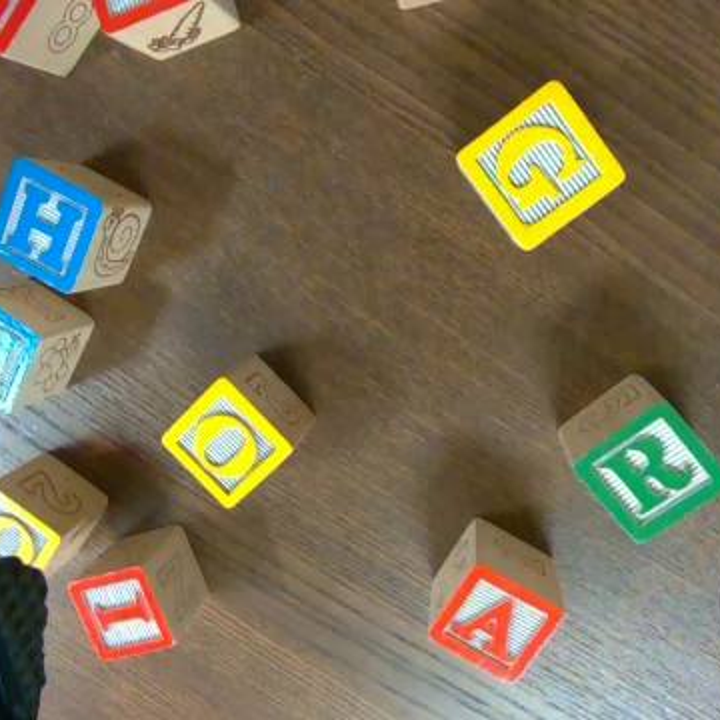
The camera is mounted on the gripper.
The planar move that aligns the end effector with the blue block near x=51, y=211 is 89 mm to the left and 29 mm up.
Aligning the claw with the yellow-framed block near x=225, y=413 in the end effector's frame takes 40 mm to the left and 25 mm down.
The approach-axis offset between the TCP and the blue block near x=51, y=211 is 114 mm.
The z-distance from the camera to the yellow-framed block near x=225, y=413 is 190 mm.
